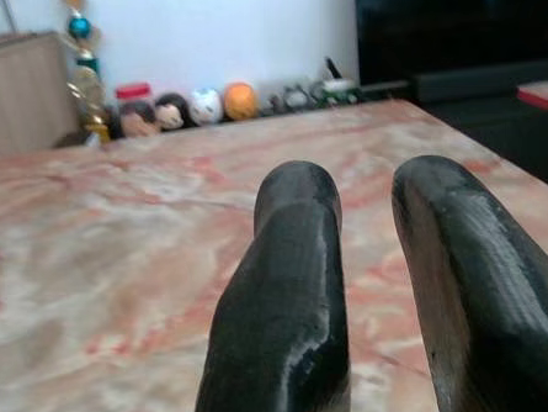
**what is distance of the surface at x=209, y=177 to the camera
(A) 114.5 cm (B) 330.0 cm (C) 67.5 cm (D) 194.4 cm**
C

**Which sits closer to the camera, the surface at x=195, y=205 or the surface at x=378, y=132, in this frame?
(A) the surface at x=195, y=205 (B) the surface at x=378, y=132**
A

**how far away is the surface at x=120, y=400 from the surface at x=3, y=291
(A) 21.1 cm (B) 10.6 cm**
A

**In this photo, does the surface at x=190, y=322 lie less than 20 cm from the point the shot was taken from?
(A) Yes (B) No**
B

